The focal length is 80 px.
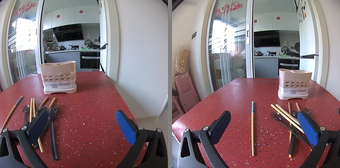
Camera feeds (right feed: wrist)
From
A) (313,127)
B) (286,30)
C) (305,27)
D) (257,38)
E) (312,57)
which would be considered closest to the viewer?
(313,127)

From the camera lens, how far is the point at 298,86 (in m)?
0.30

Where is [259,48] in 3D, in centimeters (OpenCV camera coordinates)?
(9.8, -113.1, 238.7)

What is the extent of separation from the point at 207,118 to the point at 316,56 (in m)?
0.90

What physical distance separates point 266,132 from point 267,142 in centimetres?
3.2

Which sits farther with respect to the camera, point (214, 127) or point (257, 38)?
point (257, 38)

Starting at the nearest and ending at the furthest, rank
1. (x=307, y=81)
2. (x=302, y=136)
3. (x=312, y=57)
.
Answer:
1. (x=302, y=136)
2. (x=307, y=81)
3. (x=312, y=57)

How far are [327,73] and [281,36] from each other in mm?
2094

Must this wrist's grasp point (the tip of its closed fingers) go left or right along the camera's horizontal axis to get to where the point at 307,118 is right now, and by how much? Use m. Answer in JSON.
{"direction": "right", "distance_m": 0.046}

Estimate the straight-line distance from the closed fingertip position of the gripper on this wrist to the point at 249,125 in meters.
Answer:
0.12

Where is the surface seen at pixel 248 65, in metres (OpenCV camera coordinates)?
(-0.070, -0.172, 0.738)

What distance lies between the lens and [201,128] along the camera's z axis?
0.19 meters

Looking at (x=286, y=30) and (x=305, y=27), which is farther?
(x=286, y=30)

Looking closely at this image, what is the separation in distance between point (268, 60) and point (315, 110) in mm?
1881

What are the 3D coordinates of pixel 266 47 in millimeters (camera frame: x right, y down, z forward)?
(308, -1140, 2306)

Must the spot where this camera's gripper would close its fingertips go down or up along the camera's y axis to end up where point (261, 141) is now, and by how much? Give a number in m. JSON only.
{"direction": "down", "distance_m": 0.094}

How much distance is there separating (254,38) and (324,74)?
236.4cm

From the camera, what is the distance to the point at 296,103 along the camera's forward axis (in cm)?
28.7

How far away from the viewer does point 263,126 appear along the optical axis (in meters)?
0.20

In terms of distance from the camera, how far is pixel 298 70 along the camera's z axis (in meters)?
0.34

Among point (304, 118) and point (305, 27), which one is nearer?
point (304, 118)

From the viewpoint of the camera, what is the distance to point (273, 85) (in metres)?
0.53

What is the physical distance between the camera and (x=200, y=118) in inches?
9.06

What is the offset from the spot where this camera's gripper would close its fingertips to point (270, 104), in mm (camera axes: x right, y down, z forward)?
(45, 41, 178)

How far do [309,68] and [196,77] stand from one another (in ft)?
5.16

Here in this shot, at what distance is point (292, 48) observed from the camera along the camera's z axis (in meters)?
2.07

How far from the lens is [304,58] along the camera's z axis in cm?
97.3
